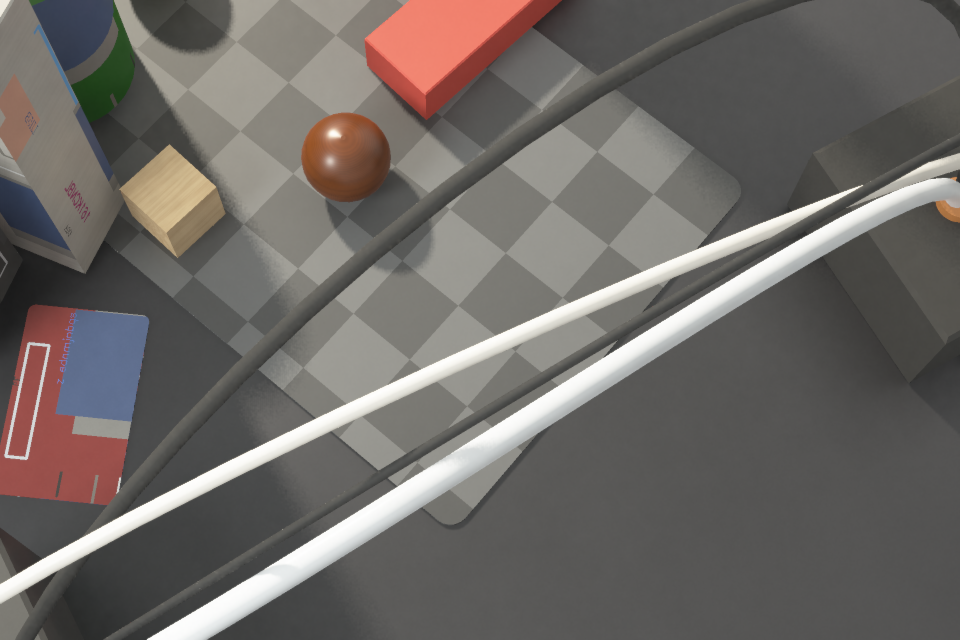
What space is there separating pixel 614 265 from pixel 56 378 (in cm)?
25.1

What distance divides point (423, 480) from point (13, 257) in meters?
0.303

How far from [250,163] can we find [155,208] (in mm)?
58

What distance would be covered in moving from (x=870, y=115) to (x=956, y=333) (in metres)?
0.140

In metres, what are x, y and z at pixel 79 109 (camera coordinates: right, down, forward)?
(-0.159, -0.084, 0.622)

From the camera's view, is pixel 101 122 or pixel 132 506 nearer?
pixel 132 506

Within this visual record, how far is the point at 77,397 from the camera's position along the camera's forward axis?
2.226ft

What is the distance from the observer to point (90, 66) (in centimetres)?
67.7

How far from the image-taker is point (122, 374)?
2.239 feet

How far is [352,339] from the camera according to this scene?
27.10 inches

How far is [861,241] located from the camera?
660mm

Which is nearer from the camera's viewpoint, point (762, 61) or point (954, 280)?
point (954, 280)

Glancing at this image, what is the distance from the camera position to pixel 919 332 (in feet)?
2.136

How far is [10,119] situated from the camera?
0.567m

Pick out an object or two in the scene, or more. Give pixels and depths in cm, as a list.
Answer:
- block (173, 200): 67.7 cm

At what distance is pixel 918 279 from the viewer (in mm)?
641

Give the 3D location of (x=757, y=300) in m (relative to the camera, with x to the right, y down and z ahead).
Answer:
(0.124, -0.009, 0.699)
